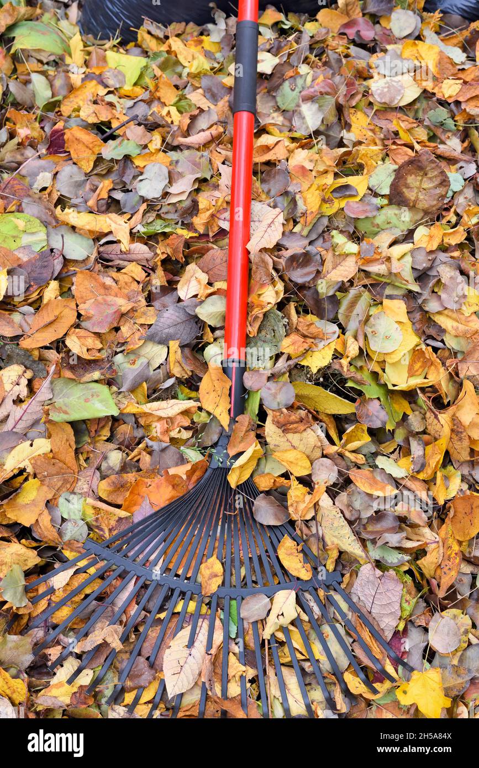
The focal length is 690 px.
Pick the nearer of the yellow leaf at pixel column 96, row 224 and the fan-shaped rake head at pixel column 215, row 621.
the fan-shaped rake head
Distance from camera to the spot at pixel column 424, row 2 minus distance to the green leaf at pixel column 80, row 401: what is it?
The spot at pixel column 424, row 2 sits 21.1 cm further back.
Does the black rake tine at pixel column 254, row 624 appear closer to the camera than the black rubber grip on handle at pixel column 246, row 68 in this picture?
Yes
